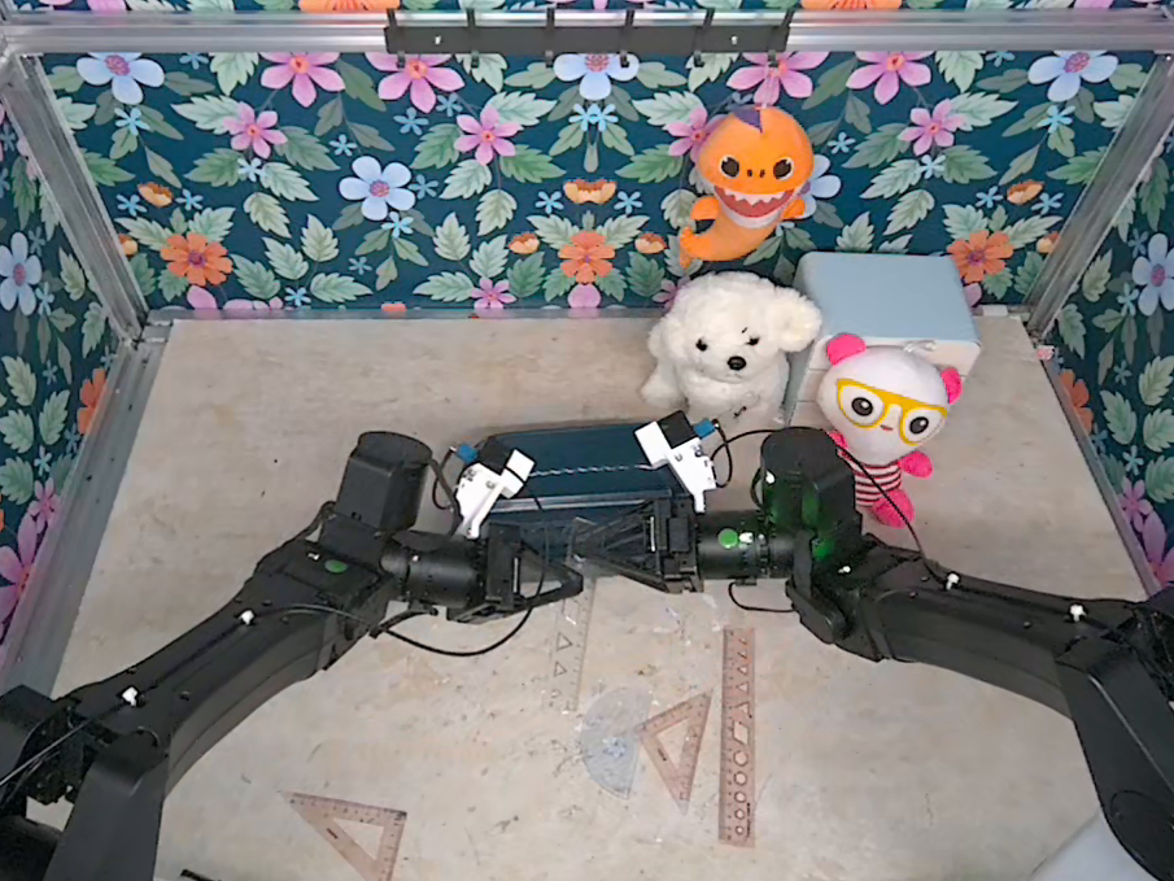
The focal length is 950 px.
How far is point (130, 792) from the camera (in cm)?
43.0
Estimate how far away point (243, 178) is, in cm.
111.1
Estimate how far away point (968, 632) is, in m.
0.59
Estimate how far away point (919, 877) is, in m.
0.81
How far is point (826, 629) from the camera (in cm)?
68.9
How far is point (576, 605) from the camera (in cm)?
79.3
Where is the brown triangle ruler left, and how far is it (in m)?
(324, 814), 0.840 m
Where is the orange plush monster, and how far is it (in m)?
(756, 164), 0.987 m
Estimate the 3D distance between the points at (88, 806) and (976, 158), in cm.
107.8
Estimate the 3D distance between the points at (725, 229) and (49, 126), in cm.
74.8
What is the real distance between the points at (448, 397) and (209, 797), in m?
0.50
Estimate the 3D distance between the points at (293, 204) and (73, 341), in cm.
31.8
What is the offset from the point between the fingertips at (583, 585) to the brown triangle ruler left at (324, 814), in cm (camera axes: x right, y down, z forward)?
-22.6, 21.1, 4.8
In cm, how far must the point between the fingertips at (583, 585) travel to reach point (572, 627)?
3.5
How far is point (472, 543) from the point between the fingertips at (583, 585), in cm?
10.6
